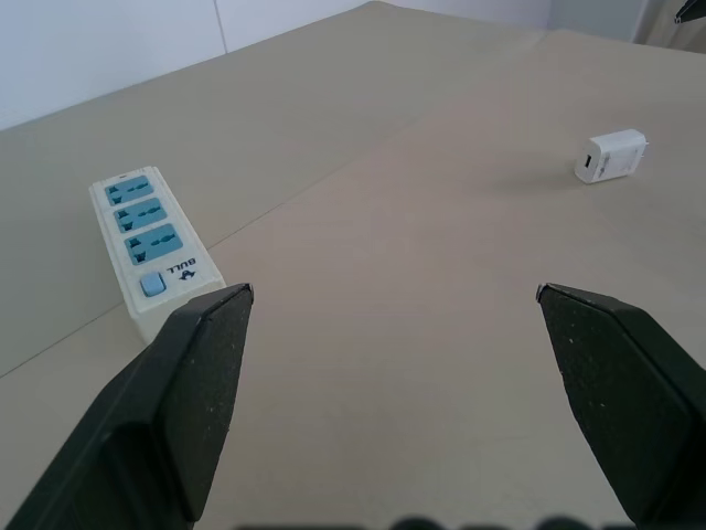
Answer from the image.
depth of the strip @ 154,248:
26.9 cm.
the surface at 29,101 depth value:
49.3 cm.
depth reading for the surface at 35,134:
50.1 cm.
